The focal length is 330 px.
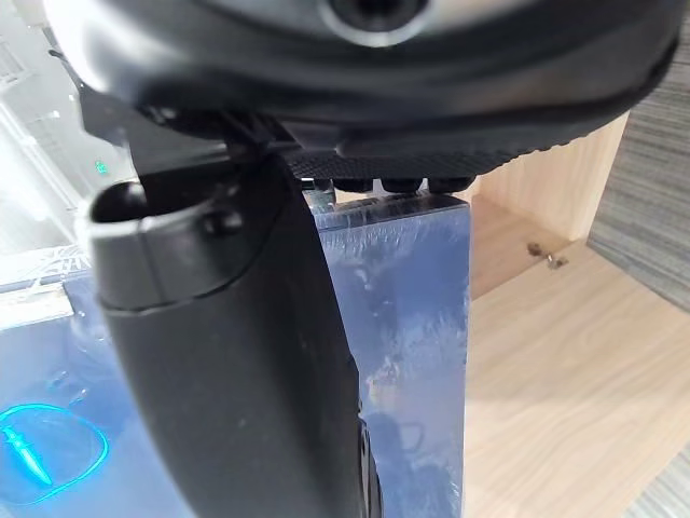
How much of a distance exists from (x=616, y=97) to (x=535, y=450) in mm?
661

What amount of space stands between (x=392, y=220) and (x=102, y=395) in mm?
128

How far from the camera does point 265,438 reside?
66mm

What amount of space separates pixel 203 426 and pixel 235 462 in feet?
0.036

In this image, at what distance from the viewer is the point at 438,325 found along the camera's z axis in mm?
120

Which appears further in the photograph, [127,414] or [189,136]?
[127,414]

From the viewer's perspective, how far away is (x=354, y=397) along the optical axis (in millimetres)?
88

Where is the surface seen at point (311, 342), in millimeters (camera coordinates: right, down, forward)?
(-9, 16, 69)

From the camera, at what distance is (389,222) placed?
0.100 metres

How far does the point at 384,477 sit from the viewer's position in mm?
160

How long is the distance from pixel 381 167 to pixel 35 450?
0.192 m

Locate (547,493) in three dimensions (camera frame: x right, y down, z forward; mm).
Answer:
(311, 362, 514)

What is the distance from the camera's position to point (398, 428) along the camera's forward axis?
15.2cm

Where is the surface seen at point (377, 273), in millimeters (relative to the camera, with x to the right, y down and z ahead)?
(8, 3, 105)

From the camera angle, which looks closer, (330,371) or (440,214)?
(330,371)

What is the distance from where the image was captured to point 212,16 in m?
0.038

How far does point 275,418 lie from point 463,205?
7.7 centimetres

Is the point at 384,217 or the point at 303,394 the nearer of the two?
the point at 303,394

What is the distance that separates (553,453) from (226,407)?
0.673m

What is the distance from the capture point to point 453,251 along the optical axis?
0.335ft

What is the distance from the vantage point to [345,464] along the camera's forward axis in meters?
0.081

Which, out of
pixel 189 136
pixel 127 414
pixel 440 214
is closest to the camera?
pixel 189 136

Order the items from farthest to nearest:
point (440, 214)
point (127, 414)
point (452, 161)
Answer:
point (127, 414) > point (440, 214) > point (452, 161)
